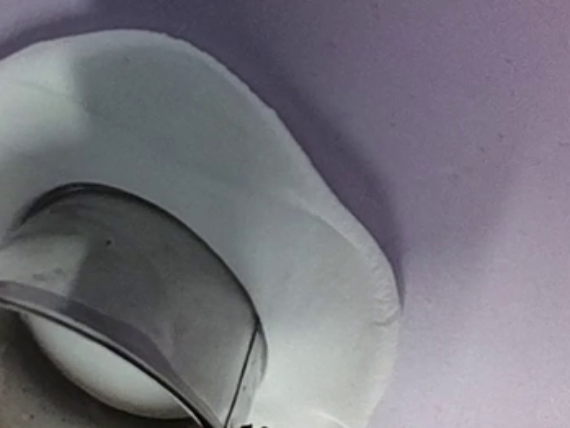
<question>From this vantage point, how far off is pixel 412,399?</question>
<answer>12.0 centimeters.</answer>
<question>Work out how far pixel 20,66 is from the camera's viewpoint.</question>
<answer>About 9.4 centimeters from the camera.</answer>
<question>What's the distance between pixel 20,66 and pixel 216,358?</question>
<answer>My estimate is 6.4 centimeters.</answer>
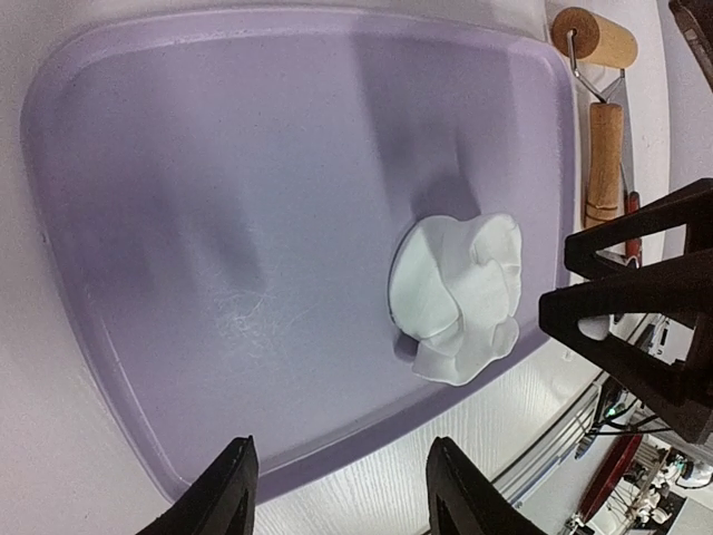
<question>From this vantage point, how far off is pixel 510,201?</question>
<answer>22.3 centimeters.</answer>
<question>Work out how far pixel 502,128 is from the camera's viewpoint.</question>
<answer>About 20.5 centimeters from the camera.</answer>
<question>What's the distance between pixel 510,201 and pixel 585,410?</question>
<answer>My estimate is 35.4 centimeters.</answer>
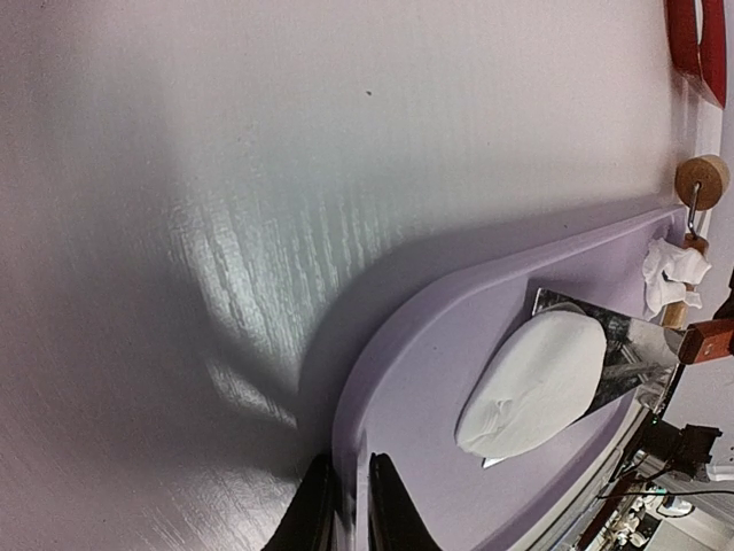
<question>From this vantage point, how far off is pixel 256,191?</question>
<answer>6.4 centimeters.</answer>
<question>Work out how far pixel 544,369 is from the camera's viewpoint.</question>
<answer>About 12.4 centimeters from the camera.</answer>
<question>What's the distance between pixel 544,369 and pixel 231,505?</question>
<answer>My estimate is 10.8 centimeters.</answer>
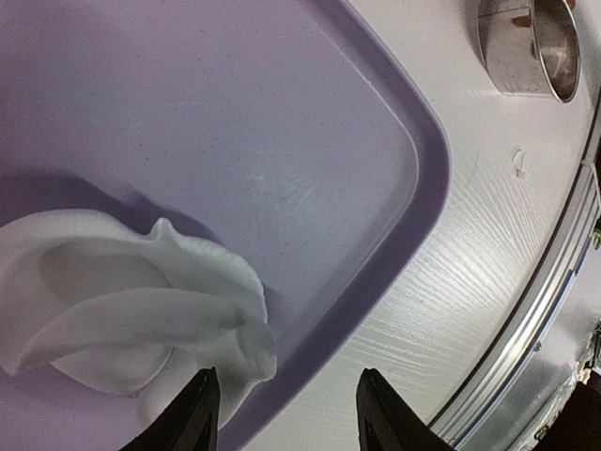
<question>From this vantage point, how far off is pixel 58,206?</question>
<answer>8.4 centimeters.</answer>
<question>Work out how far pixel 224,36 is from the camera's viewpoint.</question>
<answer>About 8.9 centimeters from the camera.</answer>
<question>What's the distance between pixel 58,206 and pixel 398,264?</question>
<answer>My estimate is 13.1 centimeters.</answer>
